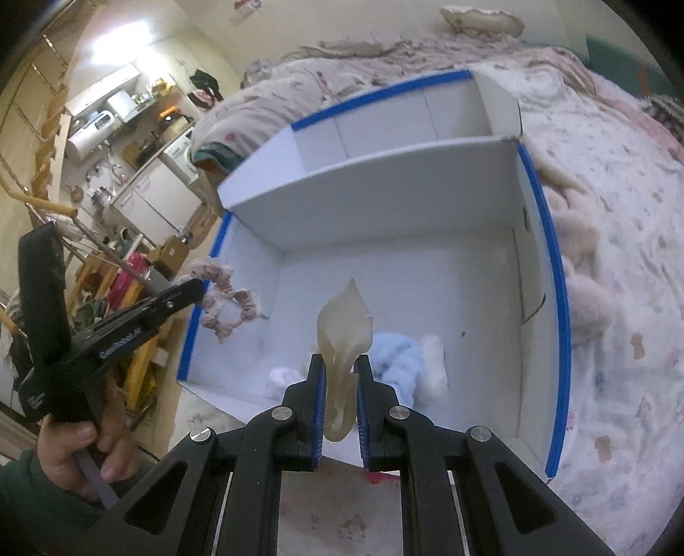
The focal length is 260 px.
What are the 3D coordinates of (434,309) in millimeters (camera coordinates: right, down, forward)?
(97, 12, 259)

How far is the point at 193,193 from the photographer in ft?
7.904

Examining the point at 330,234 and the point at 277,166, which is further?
the point at 277,166

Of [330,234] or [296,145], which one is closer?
[330,234]

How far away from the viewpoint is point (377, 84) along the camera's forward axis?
2.810ft

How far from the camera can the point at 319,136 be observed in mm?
416

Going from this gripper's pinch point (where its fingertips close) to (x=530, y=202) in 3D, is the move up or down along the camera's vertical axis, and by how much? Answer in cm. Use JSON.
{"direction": "up", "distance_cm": 10.4}

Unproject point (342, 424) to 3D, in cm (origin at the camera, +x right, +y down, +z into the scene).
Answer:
(0.1, 5.9, 11.2)

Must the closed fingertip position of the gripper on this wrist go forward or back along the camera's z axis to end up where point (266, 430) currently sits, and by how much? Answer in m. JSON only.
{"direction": "back", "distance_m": 0.060}

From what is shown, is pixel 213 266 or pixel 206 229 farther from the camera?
pixel 206 229

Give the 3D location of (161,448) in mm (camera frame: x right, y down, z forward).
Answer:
(-924, 785, 955)

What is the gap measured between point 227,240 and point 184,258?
2.079 metres

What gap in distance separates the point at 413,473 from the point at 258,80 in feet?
4.166

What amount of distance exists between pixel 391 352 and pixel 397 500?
0.148m

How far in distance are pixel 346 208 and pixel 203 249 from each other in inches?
77.48

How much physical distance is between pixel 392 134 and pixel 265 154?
21.0 centimetres

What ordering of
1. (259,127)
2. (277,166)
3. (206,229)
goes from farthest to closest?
(206,229) → (259,127) → (277,166)

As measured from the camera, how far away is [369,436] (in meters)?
0.072

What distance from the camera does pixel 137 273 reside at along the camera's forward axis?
121.1cm

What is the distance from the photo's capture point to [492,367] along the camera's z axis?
0.687ft

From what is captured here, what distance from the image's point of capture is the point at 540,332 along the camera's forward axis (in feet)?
0.487

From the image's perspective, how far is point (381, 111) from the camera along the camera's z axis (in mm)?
351

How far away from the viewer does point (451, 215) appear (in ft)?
0.819

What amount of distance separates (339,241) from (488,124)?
297mm

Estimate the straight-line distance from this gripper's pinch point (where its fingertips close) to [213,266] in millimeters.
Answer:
153

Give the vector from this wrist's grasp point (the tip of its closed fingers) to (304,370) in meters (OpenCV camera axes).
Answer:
(-0.045, 0.052, 0.177)

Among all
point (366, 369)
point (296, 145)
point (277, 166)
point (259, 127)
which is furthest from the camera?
point (259, 127)
